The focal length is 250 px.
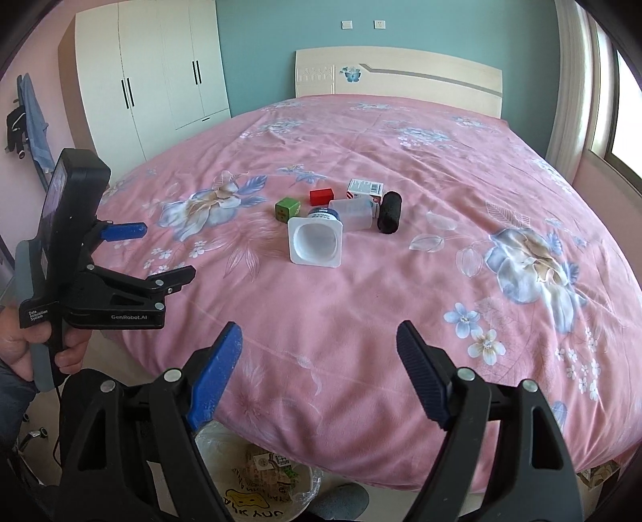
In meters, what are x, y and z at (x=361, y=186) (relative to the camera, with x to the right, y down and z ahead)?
(0.069, -0.124, 0.380)

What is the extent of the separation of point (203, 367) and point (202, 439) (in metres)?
0.448

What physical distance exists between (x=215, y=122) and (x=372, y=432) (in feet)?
9.213

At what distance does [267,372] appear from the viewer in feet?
0.709

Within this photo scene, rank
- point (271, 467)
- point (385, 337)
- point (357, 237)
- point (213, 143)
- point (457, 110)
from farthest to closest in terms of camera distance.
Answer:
1. point (457, 110)
2. point (213, 143)
3. point (271, 467)
4. point (357, 237)
5. point (385, 337)

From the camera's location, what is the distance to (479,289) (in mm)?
253

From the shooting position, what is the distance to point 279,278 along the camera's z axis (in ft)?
0.942

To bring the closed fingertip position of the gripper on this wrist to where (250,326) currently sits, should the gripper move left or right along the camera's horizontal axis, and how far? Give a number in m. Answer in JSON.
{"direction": "left", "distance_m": 0.070}

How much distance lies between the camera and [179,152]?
821 mm

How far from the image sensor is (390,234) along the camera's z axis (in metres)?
0.346

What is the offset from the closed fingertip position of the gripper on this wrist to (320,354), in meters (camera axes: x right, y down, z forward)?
(0.001, 0.049, 0.091)

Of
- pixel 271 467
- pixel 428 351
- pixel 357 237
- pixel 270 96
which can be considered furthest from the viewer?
pixel 270 96

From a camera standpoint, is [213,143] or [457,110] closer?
[213,143]

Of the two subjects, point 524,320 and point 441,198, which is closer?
point 524,320

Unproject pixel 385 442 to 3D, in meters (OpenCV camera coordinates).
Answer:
(0.060, 0.159, 0.171)

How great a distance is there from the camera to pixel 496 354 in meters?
0.193

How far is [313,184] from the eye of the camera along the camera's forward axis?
0.464 m

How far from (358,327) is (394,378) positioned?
0.210 ft

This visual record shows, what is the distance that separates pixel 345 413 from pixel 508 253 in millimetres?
321

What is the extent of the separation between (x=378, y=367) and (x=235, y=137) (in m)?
0.988

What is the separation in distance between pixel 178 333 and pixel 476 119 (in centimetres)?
189.0

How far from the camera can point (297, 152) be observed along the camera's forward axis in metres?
0.619

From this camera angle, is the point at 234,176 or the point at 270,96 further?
the point at 270,96

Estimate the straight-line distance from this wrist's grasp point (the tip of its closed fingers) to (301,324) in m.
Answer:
0.116

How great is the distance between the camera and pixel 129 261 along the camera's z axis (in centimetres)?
34.3

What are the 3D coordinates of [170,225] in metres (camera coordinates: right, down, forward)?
(-0.286, -0.074, 0.411)

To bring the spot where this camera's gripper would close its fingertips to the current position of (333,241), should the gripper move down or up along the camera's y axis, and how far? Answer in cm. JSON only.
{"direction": "up", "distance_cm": 6.3}
